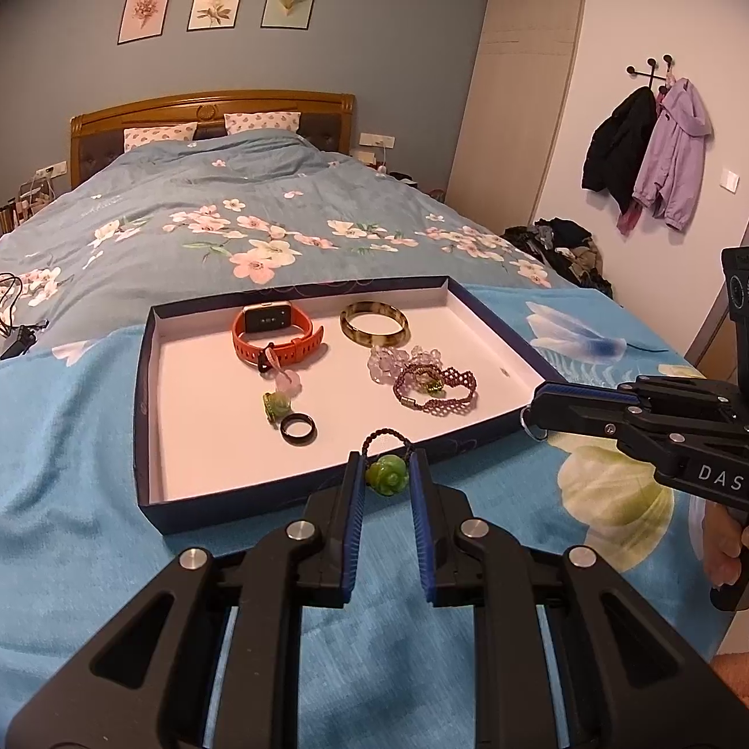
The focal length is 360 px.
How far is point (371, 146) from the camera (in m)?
2.069
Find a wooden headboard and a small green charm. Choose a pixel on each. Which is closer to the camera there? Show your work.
Wooden headboard: pixel (337, 108), depth ≈ 174.3 cm
Small green charm: pixel (388, 477), depth ≈ 12.1 cm
Comparison: 12.1 < 174.3
Answer: small green charm
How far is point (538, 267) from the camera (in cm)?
82.4
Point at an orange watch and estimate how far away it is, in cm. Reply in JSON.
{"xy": [273, 316], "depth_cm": 28.3}
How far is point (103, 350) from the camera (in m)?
0.227
